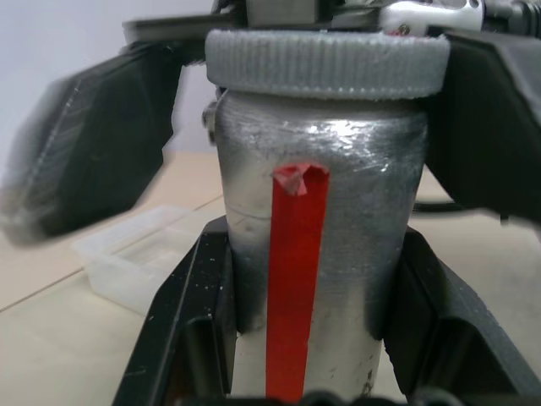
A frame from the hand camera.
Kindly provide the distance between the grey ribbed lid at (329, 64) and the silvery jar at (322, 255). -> 0.033 m
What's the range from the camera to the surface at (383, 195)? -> 0.061 m
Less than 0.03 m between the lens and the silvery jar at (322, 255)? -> No
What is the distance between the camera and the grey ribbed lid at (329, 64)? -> 0.053 m
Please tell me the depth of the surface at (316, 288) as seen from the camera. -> 0.066 m
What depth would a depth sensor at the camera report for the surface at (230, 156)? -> 0.066 m
